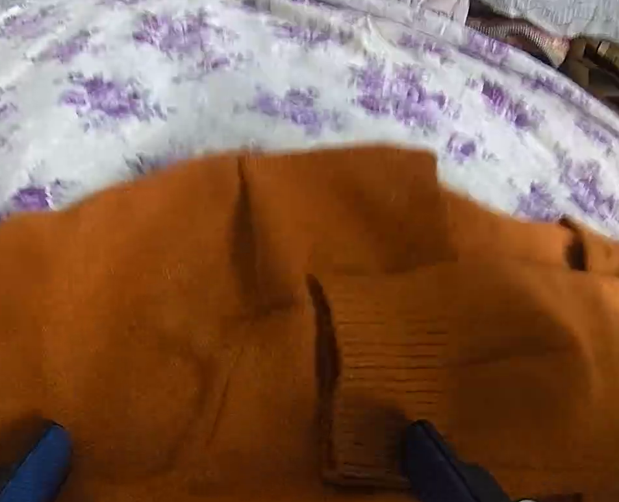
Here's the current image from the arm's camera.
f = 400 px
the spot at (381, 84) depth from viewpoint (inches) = 10
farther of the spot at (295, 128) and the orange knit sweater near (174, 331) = spot at (295, 128)
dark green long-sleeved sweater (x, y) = dark green long-sleeved sweater not visible
